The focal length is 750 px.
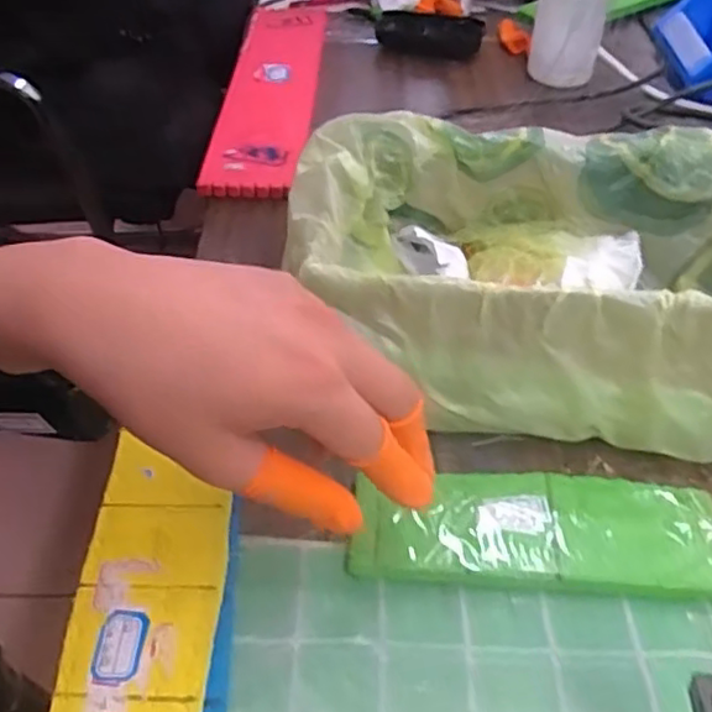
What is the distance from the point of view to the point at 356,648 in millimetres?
348

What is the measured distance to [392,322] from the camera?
386 mm

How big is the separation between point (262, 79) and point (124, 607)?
51.6cm

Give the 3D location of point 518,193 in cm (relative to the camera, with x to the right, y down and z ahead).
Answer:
(9.9, -9.9, 45.3)

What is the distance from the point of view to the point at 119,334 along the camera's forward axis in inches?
10.24

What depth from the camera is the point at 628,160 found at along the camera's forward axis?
16.87 inches

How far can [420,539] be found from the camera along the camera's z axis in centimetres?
36.7

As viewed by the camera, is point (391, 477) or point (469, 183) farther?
point (469, 183)

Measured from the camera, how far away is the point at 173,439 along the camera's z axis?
276 mm

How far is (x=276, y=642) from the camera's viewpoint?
350 mm

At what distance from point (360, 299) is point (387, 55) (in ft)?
1.510

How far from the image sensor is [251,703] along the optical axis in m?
0.334

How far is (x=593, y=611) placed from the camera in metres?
0.358

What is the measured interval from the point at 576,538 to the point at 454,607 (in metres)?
0.069

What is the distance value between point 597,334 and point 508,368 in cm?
4.8

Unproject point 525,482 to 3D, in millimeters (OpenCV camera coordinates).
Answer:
(87, 64, 394)

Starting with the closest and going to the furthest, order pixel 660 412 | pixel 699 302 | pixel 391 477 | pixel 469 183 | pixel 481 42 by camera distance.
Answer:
pixel 391 477, pixel 699 302, pixel 660 412, pixel 469 183, pixel 481 42

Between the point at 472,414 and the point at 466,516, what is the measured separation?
58mm

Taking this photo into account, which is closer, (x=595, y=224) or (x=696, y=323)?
(x=696, y=323)

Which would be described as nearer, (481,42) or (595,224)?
(595,224)

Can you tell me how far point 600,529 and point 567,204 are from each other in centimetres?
19.2

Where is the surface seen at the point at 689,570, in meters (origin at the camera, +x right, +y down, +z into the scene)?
(0.155, 0.099, 0.364)

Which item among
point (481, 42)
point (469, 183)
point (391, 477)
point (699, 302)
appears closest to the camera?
point (391, 477)
